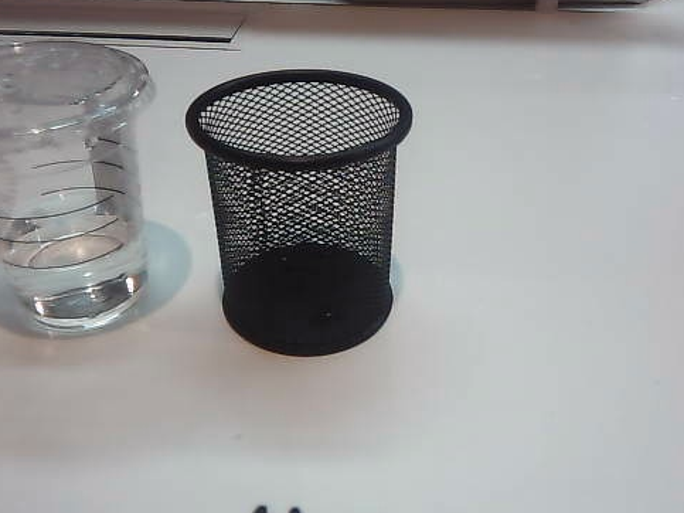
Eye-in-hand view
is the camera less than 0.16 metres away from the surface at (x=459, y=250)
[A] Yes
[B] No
B
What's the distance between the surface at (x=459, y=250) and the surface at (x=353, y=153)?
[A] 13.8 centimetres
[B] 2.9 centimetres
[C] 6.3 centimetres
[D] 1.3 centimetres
A
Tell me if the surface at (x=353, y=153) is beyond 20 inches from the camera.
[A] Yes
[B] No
B
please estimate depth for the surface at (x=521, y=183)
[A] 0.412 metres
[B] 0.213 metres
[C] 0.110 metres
A
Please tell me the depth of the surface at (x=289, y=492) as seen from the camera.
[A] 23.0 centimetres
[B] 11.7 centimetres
A
